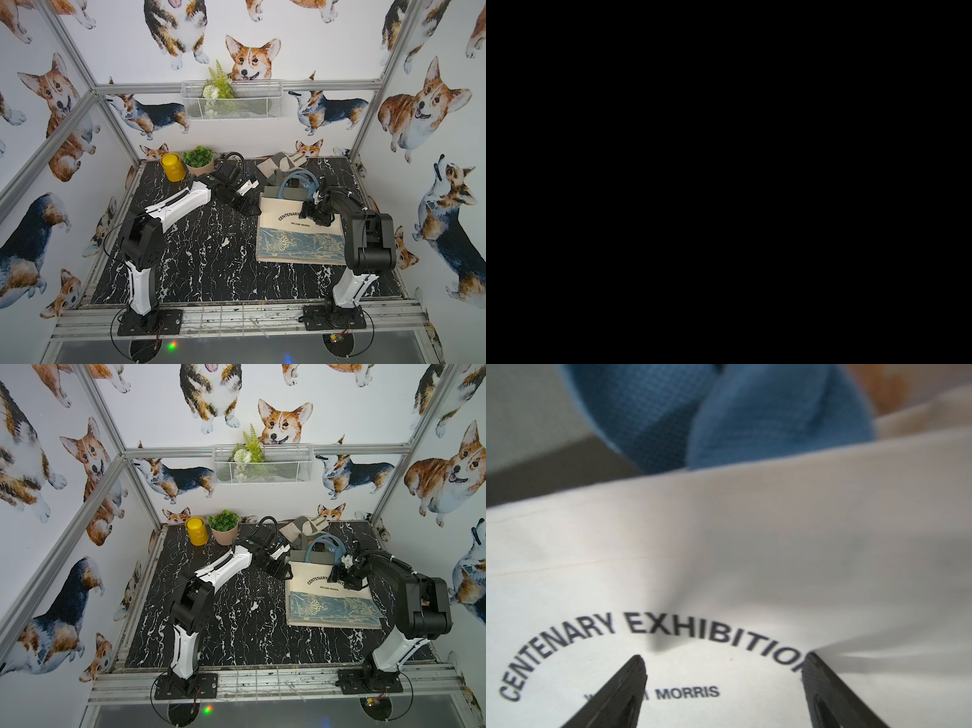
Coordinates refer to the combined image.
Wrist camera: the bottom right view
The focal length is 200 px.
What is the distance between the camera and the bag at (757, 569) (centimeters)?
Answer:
8.1 cm
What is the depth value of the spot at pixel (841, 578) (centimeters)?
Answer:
8.1 cm
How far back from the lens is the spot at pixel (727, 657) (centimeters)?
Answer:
9.4 cm
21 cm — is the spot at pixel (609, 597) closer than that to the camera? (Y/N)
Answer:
Y
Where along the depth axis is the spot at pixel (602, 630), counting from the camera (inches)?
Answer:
3.7 in
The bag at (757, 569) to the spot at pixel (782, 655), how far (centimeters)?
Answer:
4.1 cm
